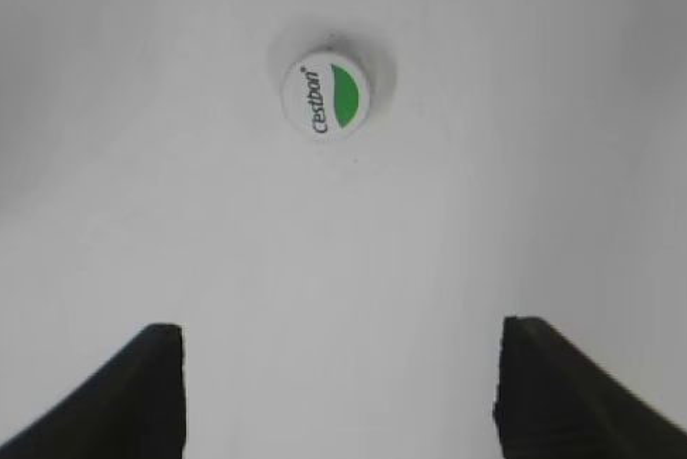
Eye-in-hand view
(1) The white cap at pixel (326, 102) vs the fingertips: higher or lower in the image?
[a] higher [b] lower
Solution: a
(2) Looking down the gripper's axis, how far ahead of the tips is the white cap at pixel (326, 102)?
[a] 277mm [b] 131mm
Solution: b
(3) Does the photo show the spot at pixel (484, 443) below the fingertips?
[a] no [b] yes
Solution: b
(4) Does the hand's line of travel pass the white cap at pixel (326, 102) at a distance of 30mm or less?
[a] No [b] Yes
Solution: b
